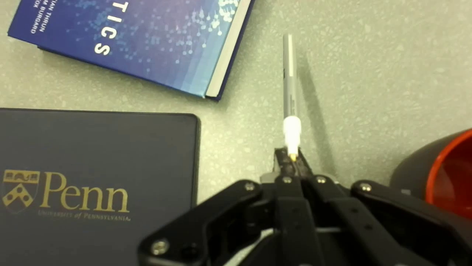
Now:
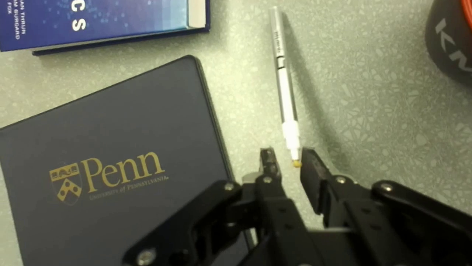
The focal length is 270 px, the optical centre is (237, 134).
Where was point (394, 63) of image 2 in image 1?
hidden
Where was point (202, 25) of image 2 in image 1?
[215, 94]
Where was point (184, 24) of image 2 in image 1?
[202, 94]
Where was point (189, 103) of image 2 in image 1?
[177, 157]
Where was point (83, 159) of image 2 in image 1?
[48, 171]
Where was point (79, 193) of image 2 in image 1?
[29, 203]
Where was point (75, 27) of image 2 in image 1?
[97, 49]
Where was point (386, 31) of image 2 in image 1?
[362, 164]
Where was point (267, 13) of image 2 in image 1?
[273, 108]
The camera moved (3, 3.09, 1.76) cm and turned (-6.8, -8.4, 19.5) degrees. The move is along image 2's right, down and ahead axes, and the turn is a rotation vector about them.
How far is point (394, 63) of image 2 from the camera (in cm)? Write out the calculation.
Match in image 1: hidden, so can't triangulate
Depth by eye ≈ 19.4 cm
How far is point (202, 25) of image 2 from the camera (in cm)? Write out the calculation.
Match in image 1: (215, 94)
Lens distortion: small
Without the rotation = (215, 94) rotated by (6.8, 8.4, -19.5) degrees = (236, 65)
Disparity in y = 65 - 25 = 40 px
Pixels from centre = 65 - 134 = -69 px
Depth = (focal length · move down - pixels from centre · move ahead) / disparity = (270 · 3.09 - (-69) · 1.76) / 40 = (834.3 - (-121.44)) / 40 = 955.74 / 40 = 23.9 cm
